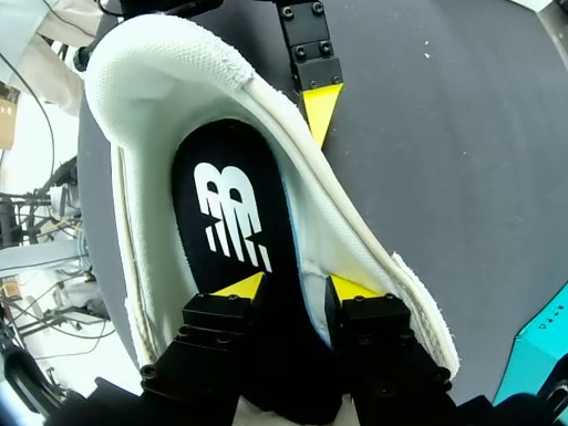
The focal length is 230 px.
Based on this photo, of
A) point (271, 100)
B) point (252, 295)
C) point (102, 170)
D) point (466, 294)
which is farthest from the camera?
point (102, 170)

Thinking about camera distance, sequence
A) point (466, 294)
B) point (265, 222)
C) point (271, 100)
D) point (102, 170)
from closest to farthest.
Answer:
point (271, 100)
point (265, 222)
point (466, 294)
point (102, 170)

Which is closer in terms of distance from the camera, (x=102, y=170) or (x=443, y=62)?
(x=443, y=62)

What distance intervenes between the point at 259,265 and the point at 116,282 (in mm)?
159

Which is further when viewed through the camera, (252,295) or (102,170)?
(102,170)

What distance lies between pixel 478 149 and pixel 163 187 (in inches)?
8.40

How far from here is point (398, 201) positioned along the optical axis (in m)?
0.140

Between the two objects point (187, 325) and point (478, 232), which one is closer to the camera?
point (187, 325)

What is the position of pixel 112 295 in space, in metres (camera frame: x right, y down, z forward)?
(-0.169, 0.086, 0.175)

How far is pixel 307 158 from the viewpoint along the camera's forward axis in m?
0.073

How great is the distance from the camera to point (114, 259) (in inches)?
6.71

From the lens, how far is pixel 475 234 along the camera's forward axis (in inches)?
5.27

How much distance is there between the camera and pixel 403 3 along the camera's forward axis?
126 mm

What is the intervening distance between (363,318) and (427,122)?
139mm

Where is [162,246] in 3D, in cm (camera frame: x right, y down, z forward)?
(-5.7, 1.7, 9.9)

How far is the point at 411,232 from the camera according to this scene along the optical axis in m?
0.140

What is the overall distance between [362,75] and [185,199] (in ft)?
0.461

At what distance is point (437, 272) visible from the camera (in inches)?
5.48

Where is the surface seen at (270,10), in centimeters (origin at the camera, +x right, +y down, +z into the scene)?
(-1.4, -16.7, 14.1)

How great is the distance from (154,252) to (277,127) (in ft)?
0.247

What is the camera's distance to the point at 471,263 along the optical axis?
0.135 metres

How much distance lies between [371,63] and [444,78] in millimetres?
64

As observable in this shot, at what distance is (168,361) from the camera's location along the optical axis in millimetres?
59
